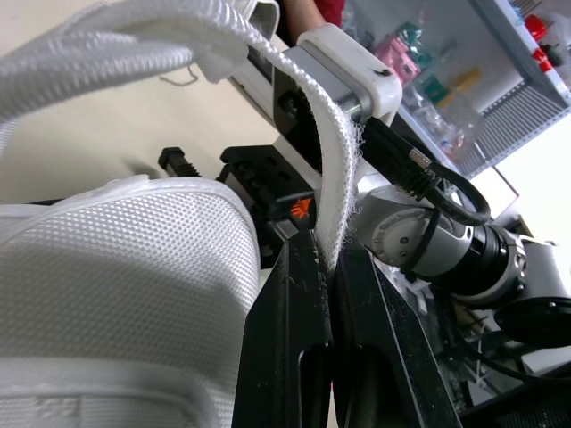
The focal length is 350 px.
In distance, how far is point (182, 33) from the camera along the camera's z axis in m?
0.07

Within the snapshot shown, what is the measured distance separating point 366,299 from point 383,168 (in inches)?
3.28

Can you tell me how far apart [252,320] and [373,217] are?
7.05 inches

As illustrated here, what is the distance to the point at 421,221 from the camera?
230 millimetres

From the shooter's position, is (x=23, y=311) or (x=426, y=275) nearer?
(x=23, y=311)

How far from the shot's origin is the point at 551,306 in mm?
252

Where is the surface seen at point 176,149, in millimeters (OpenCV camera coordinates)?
(-61, -37, 197)

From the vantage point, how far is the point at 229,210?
0.390 feet

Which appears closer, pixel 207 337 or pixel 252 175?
pixel 207 337

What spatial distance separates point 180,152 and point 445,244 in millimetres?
182

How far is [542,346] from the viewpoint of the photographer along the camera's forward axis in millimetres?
269

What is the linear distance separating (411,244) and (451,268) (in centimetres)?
3.8

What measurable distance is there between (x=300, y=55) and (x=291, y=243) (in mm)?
86

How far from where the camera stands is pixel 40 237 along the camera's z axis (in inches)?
3.24

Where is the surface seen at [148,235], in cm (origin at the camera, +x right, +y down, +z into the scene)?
(-3.7, 0.6, 9.4)

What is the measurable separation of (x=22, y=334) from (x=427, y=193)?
0.415 ft

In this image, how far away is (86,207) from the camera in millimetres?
91

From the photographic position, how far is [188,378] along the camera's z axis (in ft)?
0.29

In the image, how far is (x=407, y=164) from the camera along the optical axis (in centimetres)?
12.8

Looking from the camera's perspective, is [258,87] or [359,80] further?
[258,87]

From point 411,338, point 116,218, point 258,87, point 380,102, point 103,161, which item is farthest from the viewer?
point 258,87

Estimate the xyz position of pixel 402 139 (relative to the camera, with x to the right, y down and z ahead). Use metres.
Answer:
(0.044, -0.028, 0.131)

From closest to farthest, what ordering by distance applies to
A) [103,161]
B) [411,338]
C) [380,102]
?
[411,338] → [380,102] → [103,161]
